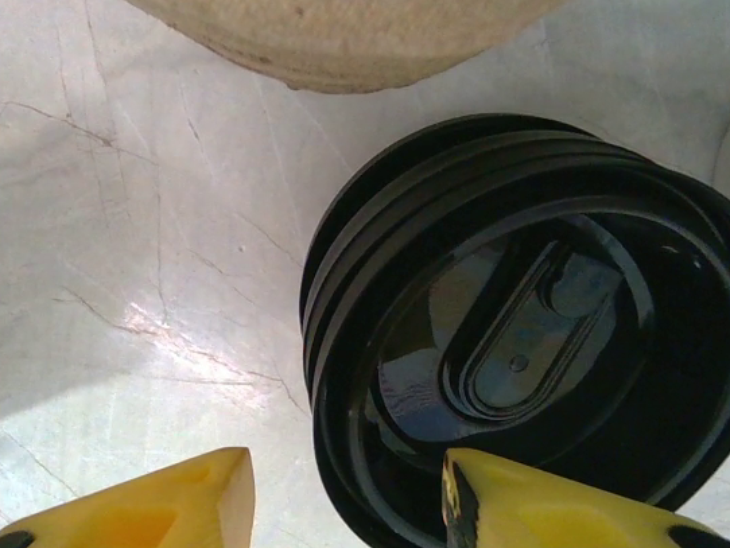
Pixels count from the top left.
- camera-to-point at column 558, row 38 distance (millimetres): 133
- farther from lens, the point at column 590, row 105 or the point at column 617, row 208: point at column 590, row 105
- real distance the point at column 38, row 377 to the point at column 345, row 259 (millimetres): 119
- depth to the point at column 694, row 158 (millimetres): 144
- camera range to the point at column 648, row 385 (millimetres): 130
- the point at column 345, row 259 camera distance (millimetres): 95
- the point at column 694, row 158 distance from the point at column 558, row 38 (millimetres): 49
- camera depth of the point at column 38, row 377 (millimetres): 156
